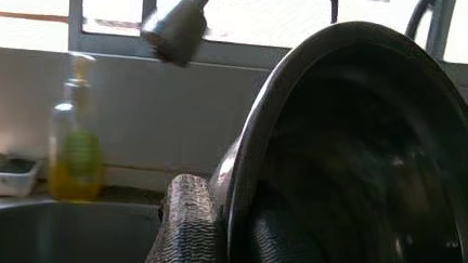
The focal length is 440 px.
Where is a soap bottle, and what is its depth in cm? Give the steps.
Pixel: (75, 175)
Edge pixels: (75, 54), (75, 199)
Apparent size = 199 − 54 = 145 px
Actual size ≈ 18.6 cm
Distance from the camera = focal length × actual size / apparent size = 440 × 18.6 / 145 = 56.4 cm
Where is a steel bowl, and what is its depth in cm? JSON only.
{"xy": [359, 129], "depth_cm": 16.7}
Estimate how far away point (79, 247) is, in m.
0.571
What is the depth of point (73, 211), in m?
0.567
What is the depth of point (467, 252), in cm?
17.0
